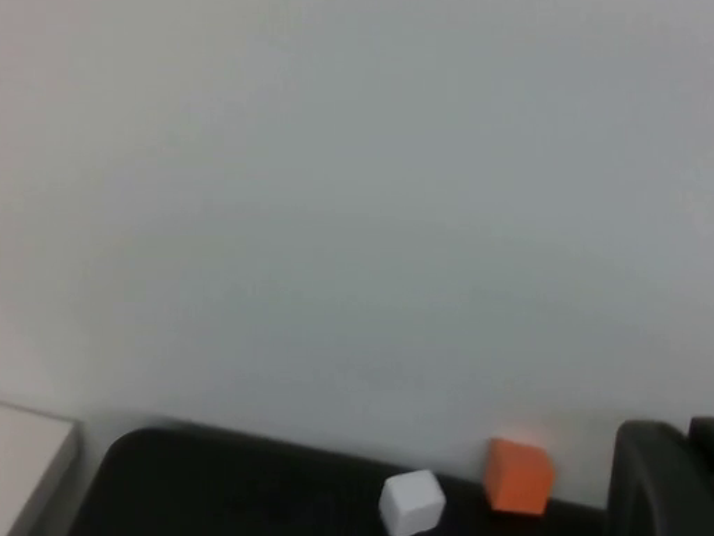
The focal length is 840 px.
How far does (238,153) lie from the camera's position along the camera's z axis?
0.503 meters

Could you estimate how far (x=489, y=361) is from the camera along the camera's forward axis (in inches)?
22.37

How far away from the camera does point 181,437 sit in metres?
0.634

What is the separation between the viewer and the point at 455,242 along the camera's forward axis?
0.514m

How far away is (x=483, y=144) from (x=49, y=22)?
0.252 m

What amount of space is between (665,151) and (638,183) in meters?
0.023

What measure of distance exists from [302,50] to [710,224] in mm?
247

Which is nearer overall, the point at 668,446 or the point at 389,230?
the point at 668,446

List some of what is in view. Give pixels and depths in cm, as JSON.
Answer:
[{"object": "white cube", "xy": [412, 503], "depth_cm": 57.2}, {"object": "orange cube", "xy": [518, 476], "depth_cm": 60.1}]

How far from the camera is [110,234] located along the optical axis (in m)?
0.558

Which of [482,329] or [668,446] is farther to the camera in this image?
[482,329]

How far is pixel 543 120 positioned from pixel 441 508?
0.997ft

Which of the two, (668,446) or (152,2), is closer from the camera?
(668,446)

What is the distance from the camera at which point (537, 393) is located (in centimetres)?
57.8

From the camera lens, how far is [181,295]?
0.580 m

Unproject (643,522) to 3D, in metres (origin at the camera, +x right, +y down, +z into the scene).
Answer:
(0.033, 0.029, 0.097)

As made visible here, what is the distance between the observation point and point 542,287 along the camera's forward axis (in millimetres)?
523

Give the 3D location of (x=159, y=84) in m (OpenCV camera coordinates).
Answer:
(-0.114, -0.106, 0.484)
